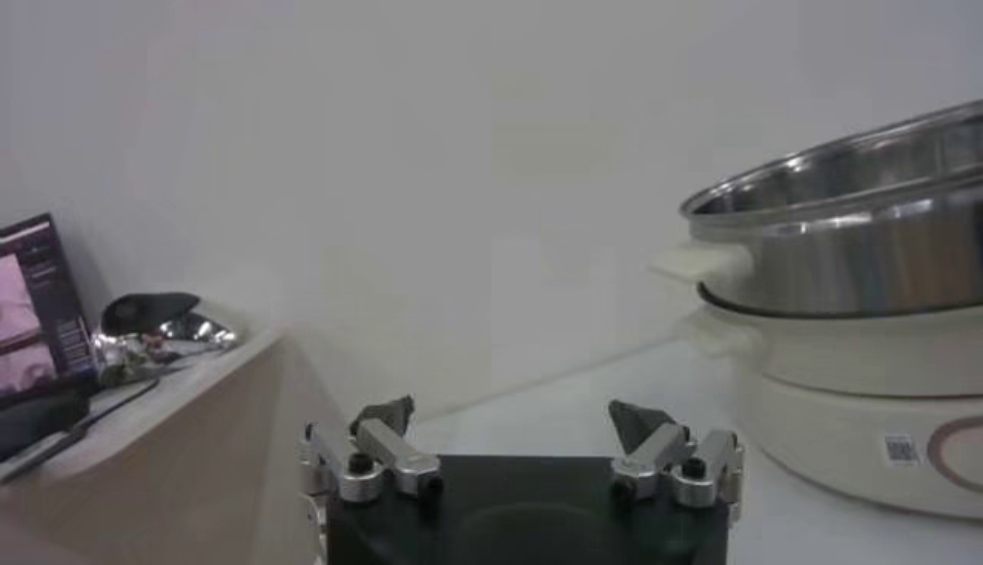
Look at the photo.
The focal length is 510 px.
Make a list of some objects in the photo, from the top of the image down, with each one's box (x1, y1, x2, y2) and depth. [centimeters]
shiny silver black object: [680, 101, 983, 318], 27.6 cm
white electric cooker: [654, 101, 983, 519], 30.0 cm
shiny silver black object: [91, 312, 240, 387], 67.3 cm

